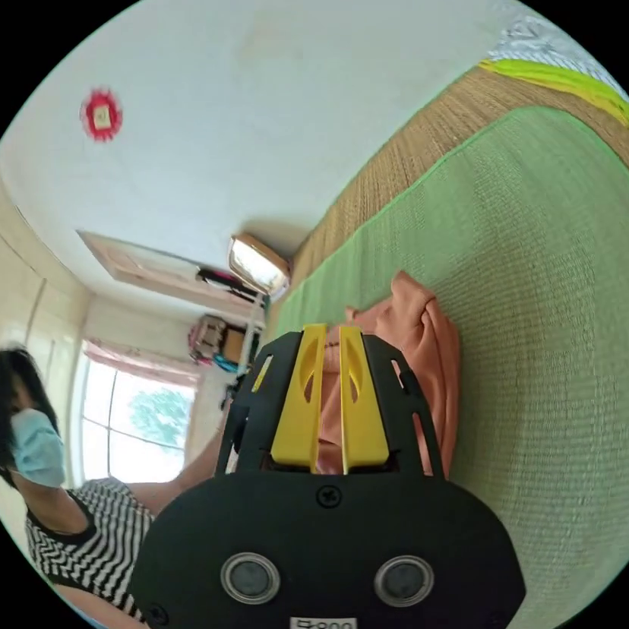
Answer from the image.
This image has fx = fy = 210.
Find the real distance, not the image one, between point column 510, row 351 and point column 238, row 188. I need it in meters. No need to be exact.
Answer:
0.98
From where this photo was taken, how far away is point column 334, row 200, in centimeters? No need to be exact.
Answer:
78
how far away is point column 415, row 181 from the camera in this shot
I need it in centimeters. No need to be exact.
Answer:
36
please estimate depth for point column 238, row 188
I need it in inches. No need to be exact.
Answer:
31
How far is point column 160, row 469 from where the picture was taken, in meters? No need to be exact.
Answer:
2.46
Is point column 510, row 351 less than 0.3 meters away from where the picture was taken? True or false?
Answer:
True
